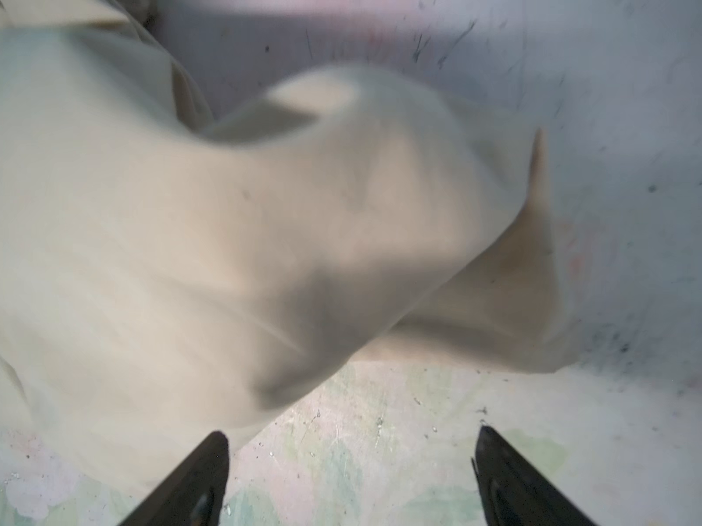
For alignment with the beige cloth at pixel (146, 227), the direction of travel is left.
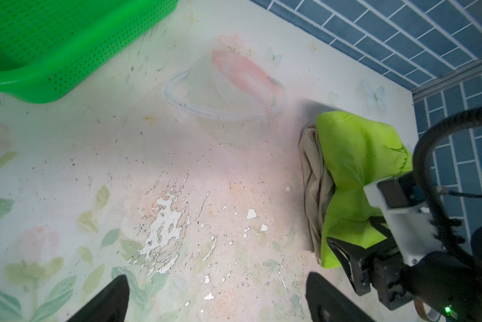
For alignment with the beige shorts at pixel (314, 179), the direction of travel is right.
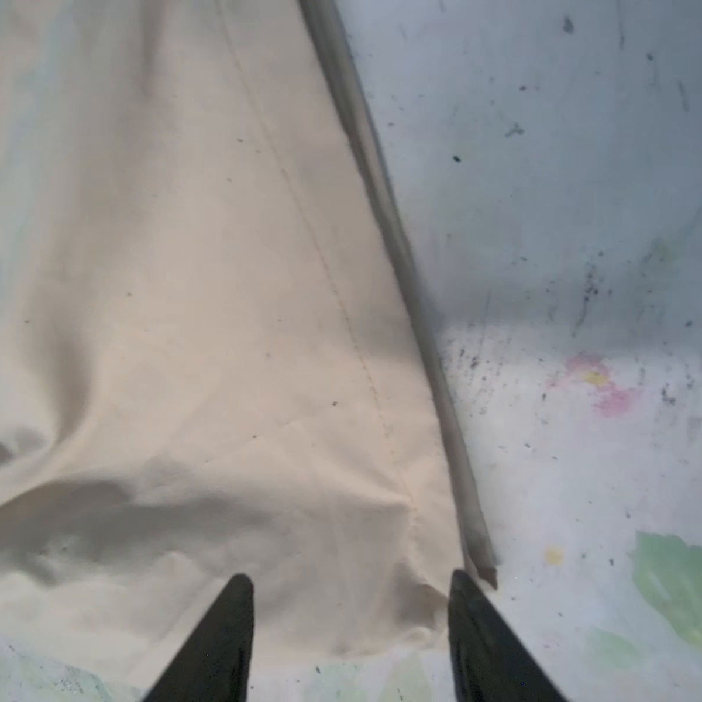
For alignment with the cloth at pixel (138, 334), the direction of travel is left.
